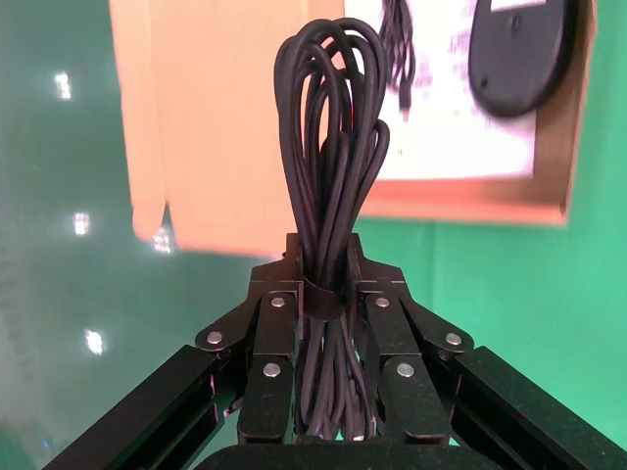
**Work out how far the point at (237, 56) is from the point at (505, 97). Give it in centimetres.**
21.5 cm.

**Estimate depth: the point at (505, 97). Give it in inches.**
11.0 in.

